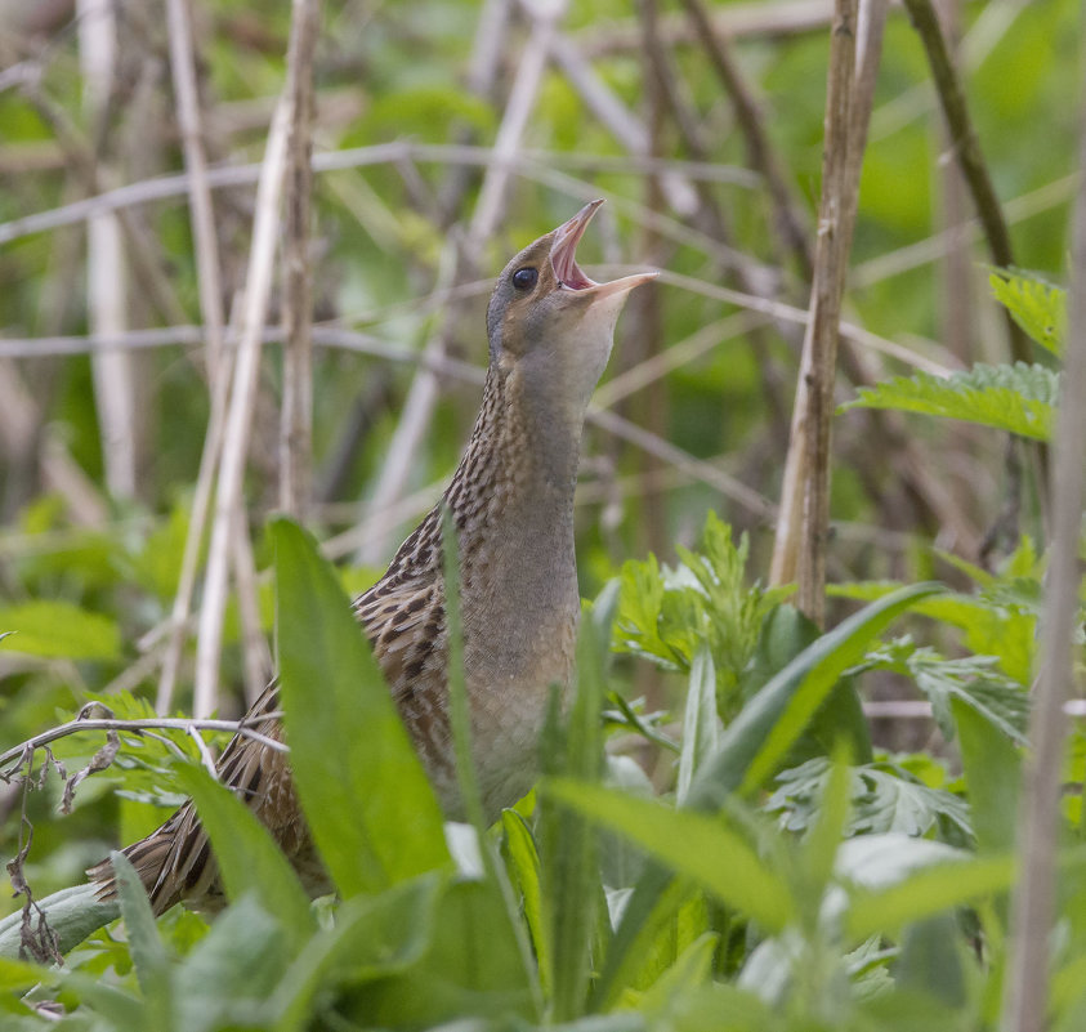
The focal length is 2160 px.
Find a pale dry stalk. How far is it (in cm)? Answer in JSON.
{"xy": [240, 414], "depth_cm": 80.9}
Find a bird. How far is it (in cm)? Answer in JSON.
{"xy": [495, 581], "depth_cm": 66.0}
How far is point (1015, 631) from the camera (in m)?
0.625
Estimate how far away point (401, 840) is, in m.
0.495
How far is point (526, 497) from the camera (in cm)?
67.5
